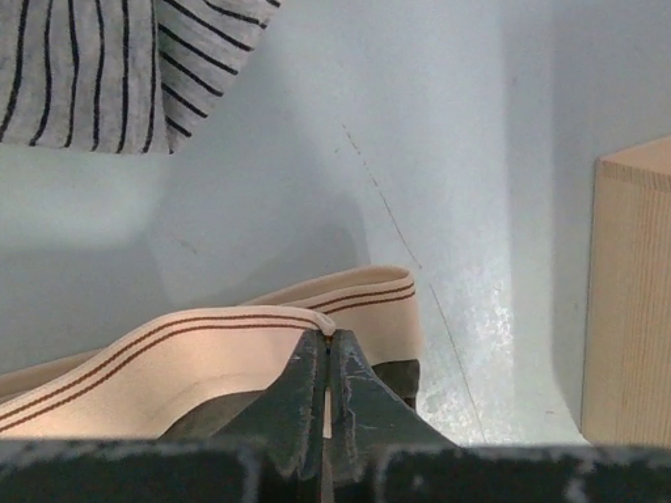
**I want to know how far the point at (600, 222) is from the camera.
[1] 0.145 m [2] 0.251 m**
2

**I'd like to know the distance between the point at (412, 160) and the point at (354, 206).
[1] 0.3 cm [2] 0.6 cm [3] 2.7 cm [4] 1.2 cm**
3

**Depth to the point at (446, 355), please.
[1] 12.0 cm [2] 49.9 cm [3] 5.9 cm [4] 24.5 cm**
4

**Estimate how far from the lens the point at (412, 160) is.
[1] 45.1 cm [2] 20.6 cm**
2

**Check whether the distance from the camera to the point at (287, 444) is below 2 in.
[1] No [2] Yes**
1

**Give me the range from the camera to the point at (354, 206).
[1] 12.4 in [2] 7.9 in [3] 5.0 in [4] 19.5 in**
2

